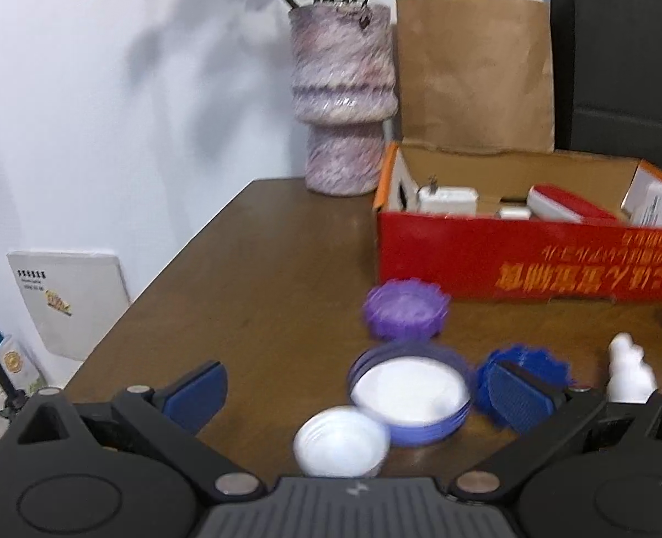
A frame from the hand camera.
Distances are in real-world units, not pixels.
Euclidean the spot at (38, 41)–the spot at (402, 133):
0.733 m
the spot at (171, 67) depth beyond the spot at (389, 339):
0.321 m
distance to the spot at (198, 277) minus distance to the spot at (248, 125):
-0.250 m
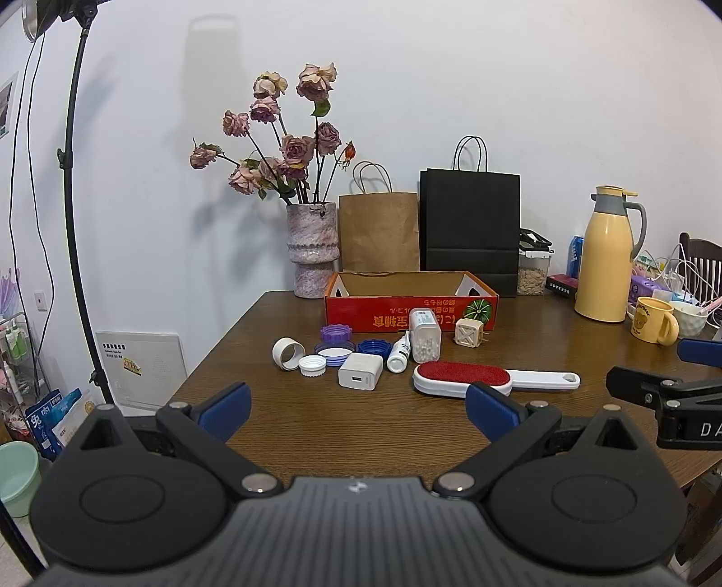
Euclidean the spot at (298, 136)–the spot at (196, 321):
0.652 m
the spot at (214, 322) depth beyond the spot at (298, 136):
0.160 m
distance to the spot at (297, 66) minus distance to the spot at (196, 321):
-0.227 m
